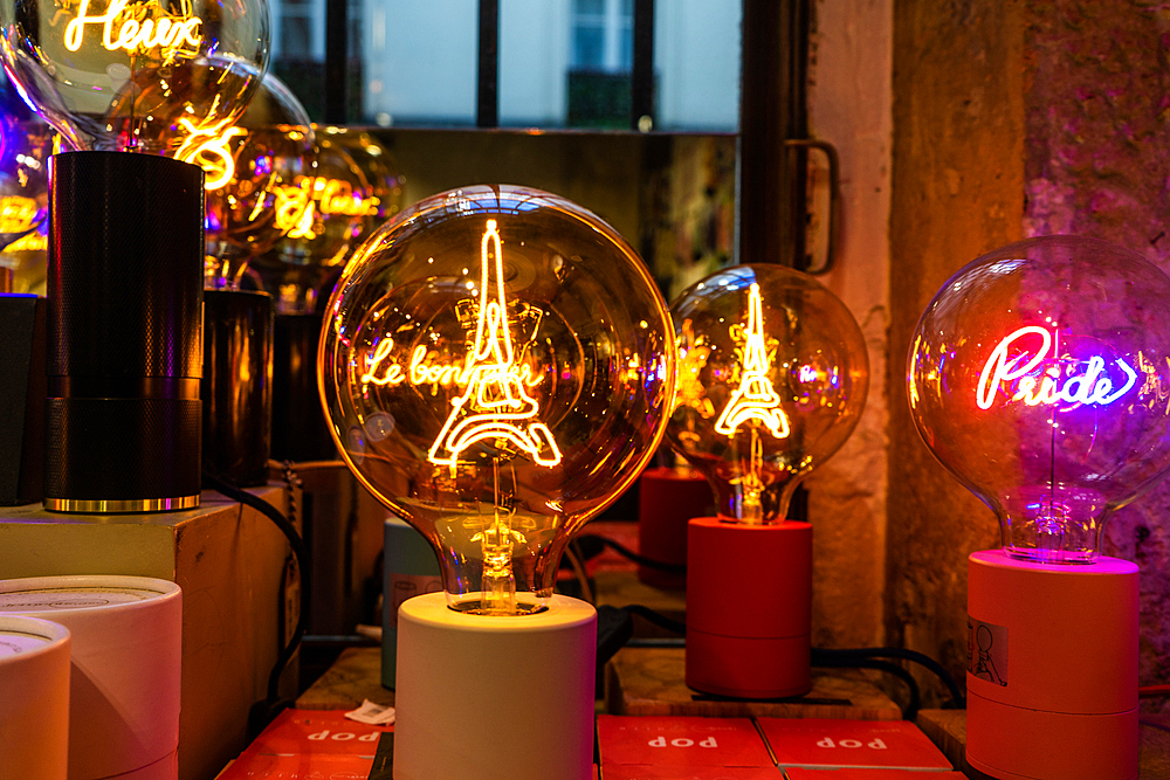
From the camera's point of view, how much farther is the smaller eiffel tower bulb at (755, 462) than the black ribbed cylinder at (122, 331)? Measure in m.
0.142
From the camera's point of view, how much farther is the surface at (532, 66) than the surface at (142, 214)? Measure in m.
0.388
From the camera's point of view, how much farther is the surface at (747, 322) than the round glass globe at (497, 379)? Measure in m.
0.204
What is the distance between the round glass globe at (497, 379) and the black ribbed cylinder at (122, 331), measured point to point? Measure in m.
0.186
Give the 3D distance separating the surface at (532, 66) and the smaller eiffel tower bulb at (755, 462). Measure in m.
0.395
